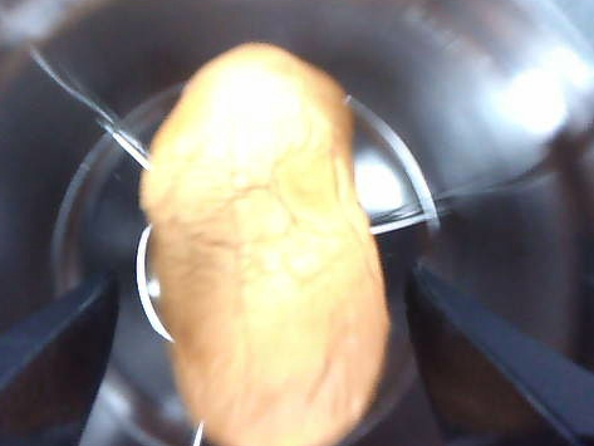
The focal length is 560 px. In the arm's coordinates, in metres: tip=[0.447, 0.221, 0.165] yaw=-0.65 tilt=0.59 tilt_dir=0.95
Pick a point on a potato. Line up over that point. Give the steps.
Potato: pixel (270, 308)
Going straight down, the gripper lands at: (265, 286)
Error right in the picture ≈ 0.001 m
Error up in the picture ≈ -0.004 m
Picture right, in the arm's axes = (cos(yaw), sin(yaw)) = (cos(-0.65), sin(-0.65)) = (0.796, -0.605)
Picture up, in the arm's axes = (-sin(yaw), cos(yaw)) = (0.605, 0.796)
Move = error right × picture right + error up × picture up = 0.001 × (0.796, -0.605) + (-0.004) × (0.605, 0.796) = (-0.002, -0.004) m
Goal = tip + move = (0.447, 0.221) + (-0.002, -0.004) = (0.445, 0.217) m
Length of the move = √((-0.002)² + (-0.004)²) = 0.004 m
Lined up to begin with (within 0.02 m)? 0.004 < 0.02, so yes
